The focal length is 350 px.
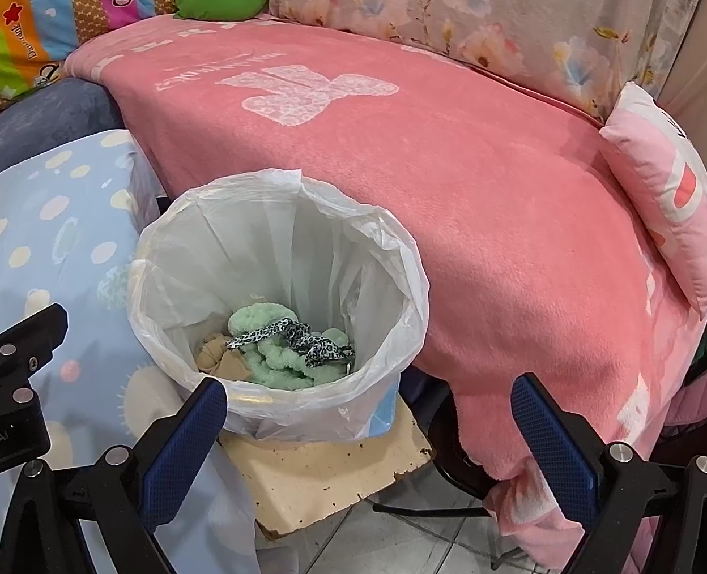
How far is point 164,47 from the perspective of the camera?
0.613 m

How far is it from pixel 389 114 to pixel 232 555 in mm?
518

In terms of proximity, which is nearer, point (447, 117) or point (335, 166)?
point (335, 166)

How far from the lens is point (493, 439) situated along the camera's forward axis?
0.338 m

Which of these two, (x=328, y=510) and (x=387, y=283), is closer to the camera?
(x=387, y=283)

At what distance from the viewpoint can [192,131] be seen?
426mm

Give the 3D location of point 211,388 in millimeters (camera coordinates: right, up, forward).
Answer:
(-45, -32, 101)

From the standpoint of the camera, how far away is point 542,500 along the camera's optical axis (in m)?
0.287

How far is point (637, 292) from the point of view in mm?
308

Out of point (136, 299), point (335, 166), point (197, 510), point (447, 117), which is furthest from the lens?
point (447, 117)

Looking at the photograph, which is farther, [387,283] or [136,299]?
[387,283]

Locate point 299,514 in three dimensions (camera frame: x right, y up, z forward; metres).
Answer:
(-0.070, -0.281, 0.366)

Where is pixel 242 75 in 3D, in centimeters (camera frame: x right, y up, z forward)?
(-19.3, 35.7, 49.5)

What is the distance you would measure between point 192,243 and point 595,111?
0.885m

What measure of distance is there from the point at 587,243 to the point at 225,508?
1.389ft

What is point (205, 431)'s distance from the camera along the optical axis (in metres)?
0.094

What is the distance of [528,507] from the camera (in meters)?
0.305

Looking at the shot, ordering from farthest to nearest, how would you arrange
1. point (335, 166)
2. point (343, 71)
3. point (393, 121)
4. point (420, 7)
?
point (420, 7), point (343, 71), point (393, 121), point (335, 166)

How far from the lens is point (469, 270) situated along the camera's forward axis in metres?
0.304

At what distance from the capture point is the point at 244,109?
402 mm

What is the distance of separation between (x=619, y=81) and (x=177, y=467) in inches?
35.66

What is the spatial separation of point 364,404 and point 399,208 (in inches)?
7.15

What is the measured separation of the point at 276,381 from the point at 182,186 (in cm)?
36.6
